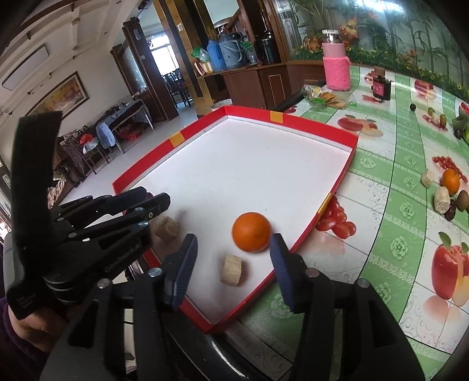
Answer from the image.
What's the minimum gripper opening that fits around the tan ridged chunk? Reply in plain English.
roughly 16 mm
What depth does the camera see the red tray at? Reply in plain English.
It's 148 mm away.
